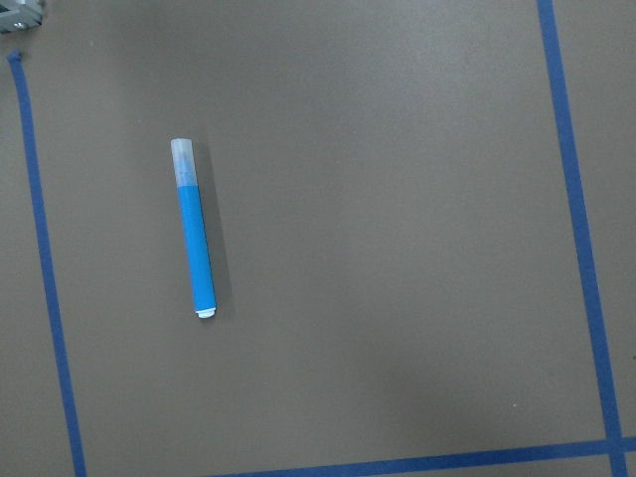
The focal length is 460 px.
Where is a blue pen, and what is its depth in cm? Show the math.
Location: (204, 298)
Edge pixels: (181, 138), (207, 317)
Size in the image = √((207 − 181)² + (317 − 138)²) = 181 px
True size ≈ 13.4 cm
Depth = focal length × true size / size in the image = 460 × 13.4 / 181 = 34.1 cm
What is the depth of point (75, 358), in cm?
36.2
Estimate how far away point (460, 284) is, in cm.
32.2
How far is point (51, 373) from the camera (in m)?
0.365
